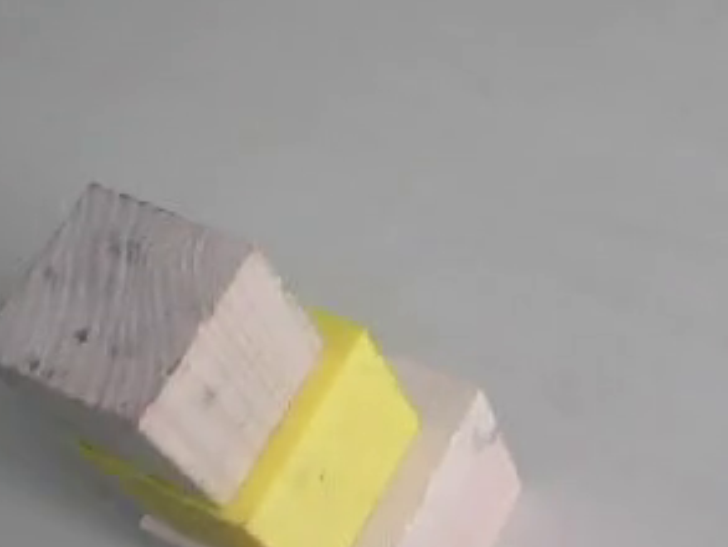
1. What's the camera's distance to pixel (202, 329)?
27.1 cm.
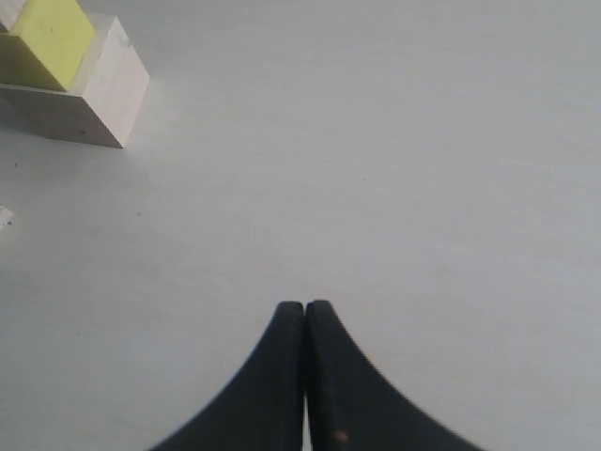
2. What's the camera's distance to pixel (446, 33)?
45.6 cm.
